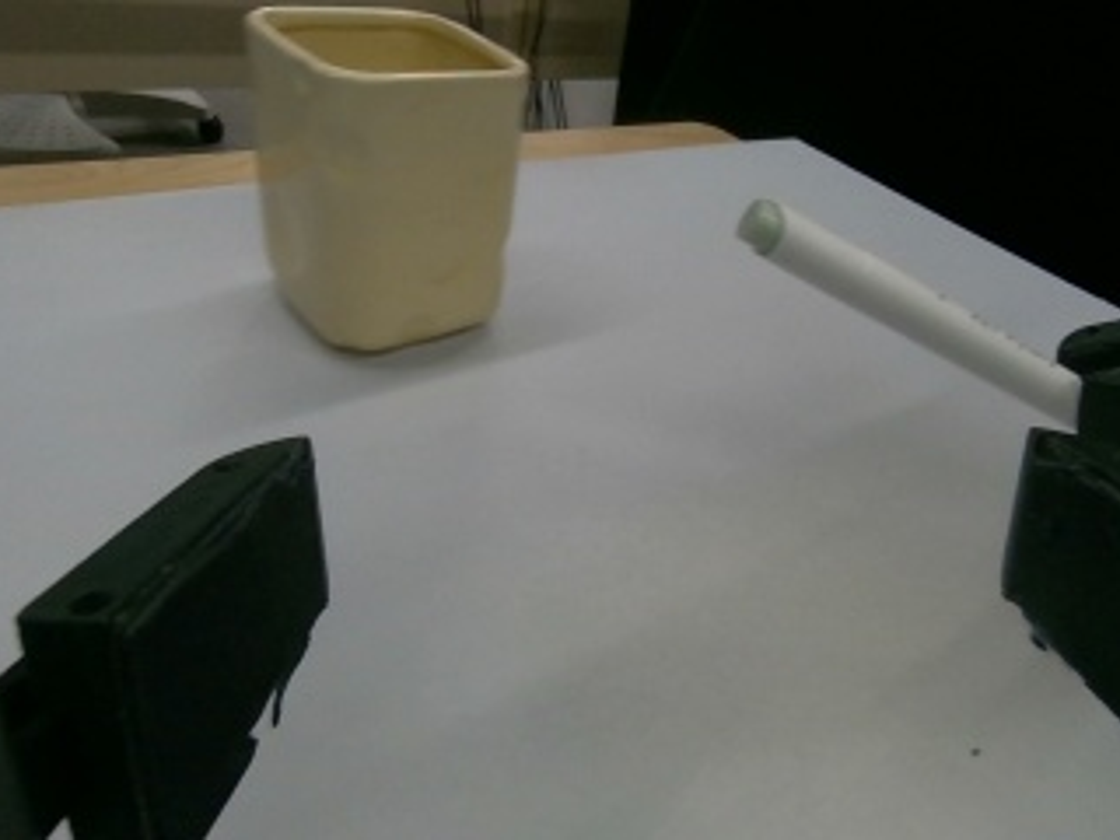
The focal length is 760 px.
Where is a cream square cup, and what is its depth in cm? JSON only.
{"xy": [383, 166], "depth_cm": 25.0}
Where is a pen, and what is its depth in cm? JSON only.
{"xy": [894, 299], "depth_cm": 18.0}
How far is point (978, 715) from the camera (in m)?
0.22
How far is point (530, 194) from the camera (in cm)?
46.0
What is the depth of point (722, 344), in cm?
36.0
